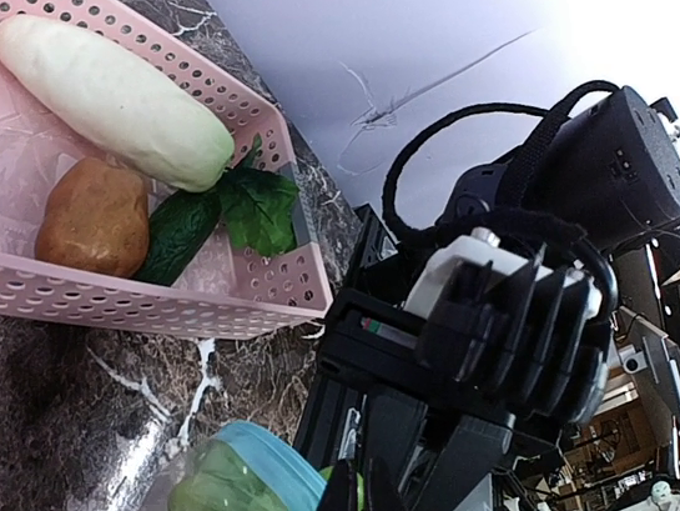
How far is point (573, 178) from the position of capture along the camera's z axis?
14.8cm

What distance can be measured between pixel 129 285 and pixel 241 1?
59.5 centimetres

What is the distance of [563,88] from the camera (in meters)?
0.592

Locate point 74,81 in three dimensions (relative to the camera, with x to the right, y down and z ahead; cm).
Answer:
(-16.4, -10.5, 21.4)

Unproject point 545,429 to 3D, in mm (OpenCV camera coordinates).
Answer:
(80, 68, 144)

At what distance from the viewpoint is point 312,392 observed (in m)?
0.392

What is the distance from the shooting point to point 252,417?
313mm

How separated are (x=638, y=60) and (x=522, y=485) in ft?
2.823

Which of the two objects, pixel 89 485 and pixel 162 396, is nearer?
pixel 89 485

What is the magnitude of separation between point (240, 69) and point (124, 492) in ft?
1.761

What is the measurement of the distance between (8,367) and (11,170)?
0.394 feet

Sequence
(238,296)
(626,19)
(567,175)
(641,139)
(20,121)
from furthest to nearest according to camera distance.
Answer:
(626,19)
(238,296)
(20,121)
(567,175)
(641,139)

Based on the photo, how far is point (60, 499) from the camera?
0.164 metres

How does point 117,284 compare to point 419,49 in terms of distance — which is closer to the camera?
point 117,284

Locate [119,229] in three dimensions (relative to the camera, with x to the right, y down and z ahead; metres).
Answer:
(-0.119, -0.014, 0.209)

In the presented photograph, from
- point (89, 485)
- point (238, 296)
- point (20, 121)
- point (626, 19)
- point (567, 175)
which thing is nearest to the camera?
point (567, 175)

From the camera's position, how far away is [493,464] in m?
0.120

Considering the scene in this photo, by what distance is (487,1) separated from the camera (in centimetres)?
54.3

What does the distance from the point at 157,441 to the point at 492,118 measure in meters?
0.653

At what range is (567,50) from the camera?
0.555 meters

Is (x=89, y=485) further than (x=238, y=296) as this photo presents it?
No

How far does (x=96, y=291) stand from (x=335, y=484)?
0.493ft

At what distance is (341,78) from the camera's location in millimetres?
649
